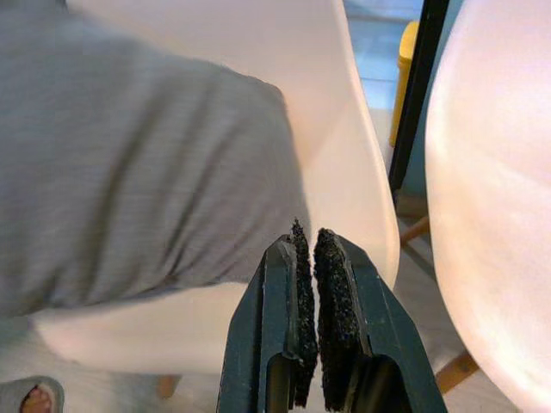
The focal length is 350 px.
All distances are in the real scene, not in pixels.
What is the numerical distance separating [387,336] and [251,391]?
0.029m

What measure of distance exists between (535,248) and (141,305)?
0.351 metres

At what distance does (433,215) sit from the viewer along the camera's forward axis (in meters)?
0.350

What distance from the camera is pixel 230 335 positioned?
0.077 meters

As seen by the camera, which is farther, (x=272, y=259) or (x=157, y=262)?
(x=157, y=262)

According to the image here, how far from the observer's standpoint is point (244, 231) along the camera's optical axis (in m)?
0.286

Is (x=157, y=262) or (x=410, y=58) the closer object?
(x=157, y=262)

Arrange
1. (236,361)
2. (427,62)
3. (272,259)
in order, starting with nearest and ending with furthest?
(236,361) < (272,259) < (427,62)

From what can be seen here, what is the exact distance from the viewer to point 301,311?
0.078 meters

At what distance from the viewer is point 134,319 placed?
300 mm

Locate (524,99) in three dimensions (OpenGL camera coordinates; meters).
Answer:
(0.260, 0.108, -0.364)

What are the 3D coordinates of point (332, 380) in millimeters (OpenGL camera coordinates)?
(13, -40, -78)

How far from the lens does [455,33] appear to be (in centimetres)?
36.6

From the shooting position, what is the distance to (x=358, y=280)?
85 millimetres

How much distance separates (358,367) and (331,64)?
1.282 ft

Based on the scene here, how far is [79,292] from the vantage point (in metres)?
0.268

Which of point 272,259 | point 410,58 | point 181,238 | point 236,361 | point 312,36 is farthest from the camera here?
point 410,58

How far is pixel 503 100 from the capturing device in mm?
366

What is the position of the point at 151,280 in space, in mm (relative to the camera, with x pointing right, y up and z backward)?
(-101, -63, -286)

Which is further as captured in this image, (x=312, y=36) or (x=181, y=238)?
(x=312, y=36)

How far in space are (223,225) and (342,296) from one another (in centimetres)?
20.9

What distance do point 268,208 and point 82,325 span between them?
19.0 centimetres

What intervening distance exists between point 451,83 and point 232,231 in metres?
0.284
